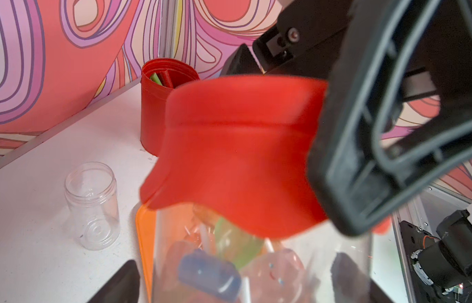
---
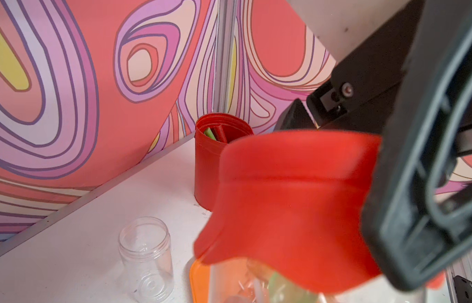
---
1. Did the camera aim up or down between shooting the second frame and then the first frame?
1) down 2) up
1
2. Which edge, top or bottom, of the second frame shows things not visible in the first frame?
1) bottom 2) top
2
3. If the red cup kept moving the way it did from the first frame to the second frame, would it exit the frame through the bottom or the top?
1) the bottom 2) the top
1
